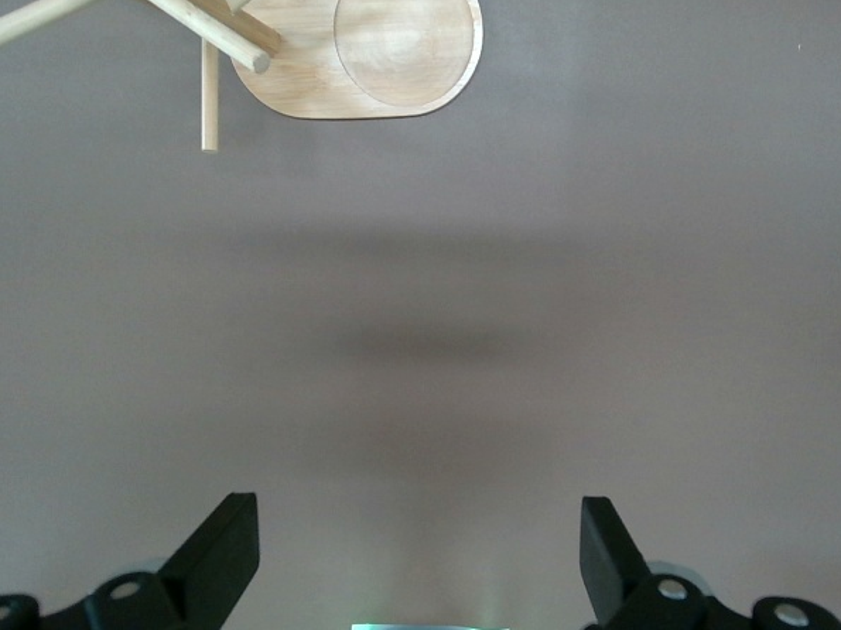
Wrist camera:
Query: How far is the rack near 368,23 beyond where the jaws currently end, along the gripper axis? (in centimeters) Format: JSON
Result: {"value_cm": 32.4}
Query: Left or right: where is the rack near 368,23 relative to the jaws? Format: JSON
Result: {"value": "left"}
